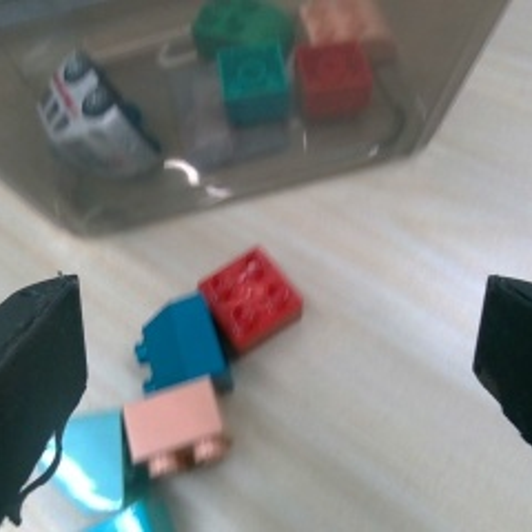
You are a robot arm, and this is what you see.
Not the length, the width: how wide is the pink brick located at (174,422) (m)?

around 0.032 m

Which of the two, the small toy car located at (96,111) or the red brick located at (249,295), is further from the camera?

the red brick

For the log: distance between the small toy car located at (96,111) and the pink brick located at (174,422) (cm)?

around 10.5 cm

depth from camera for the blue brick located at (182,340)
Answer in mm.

around 173 mm

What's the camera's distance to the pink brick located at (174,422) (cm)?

around 16.1 cm

